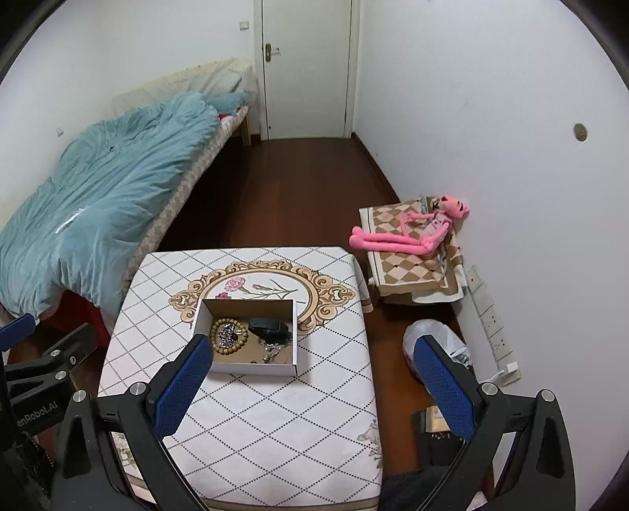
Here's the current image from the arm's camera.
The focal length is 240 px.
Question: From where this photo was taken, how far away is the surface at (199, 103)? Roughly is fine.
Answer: Approximately 122 cm.

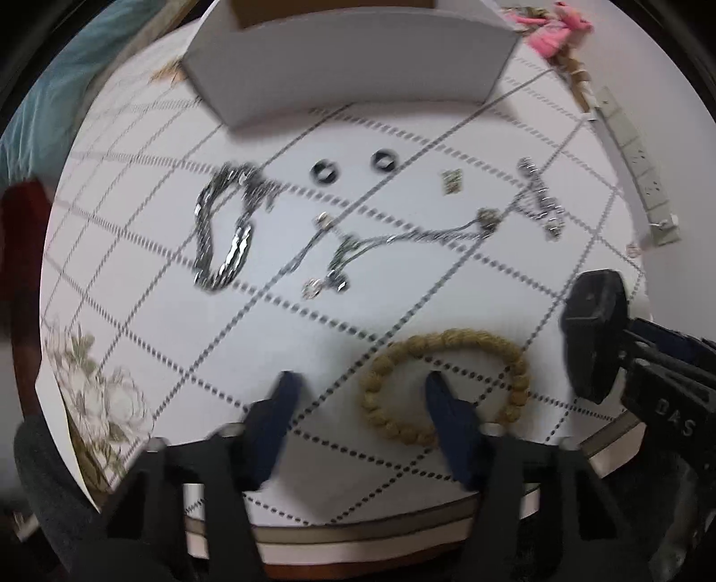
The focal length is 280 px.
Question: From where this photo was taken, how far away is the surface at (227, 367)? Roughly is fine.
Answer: Approximately 13 cm.

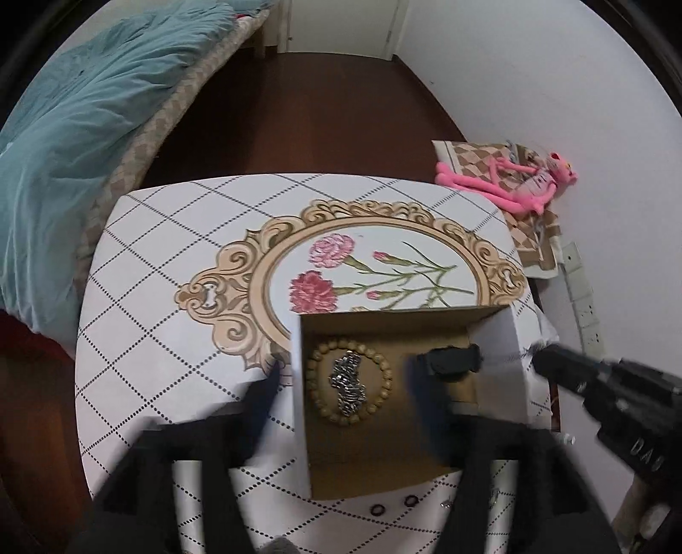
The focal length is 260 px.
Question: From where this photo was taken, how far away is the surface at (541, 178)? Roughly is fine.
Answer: Approximately 57 cm.

